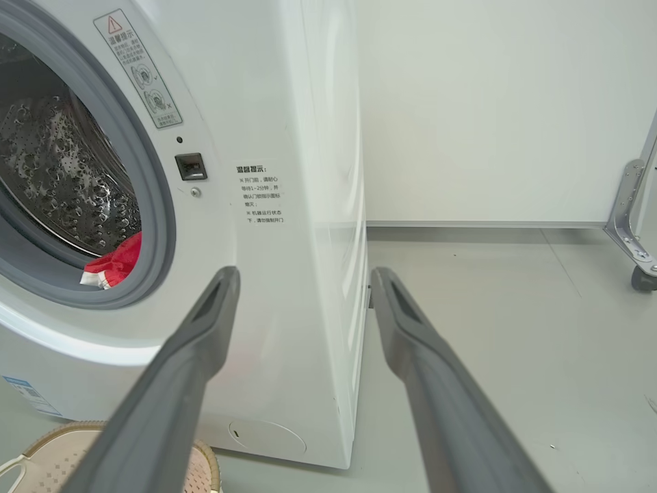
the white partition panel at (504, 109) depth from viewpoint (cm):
83.0
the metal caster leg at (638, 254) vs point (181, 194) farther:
metal caster leg at (638, 254)
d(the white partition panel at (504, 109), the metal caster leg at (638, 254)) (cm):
45.0
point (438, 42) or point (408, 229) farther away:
point (408, 229)
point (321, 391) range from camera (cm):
37.5
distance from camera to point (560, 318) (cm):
74.9
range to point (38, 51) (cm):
23.4
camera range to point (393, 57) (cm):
80.6
